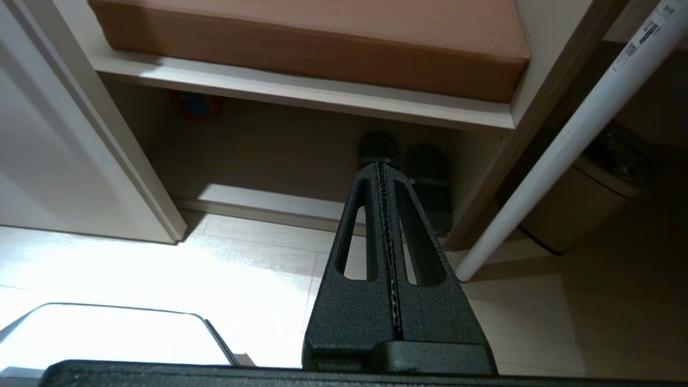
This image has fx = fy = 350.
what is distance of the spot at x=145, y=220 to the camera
29.8 inches

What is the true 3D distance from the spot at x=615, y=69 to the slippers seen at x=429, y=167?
20.3 inches

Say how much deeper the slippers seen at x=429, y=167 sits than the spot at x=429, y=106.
12.6 inches

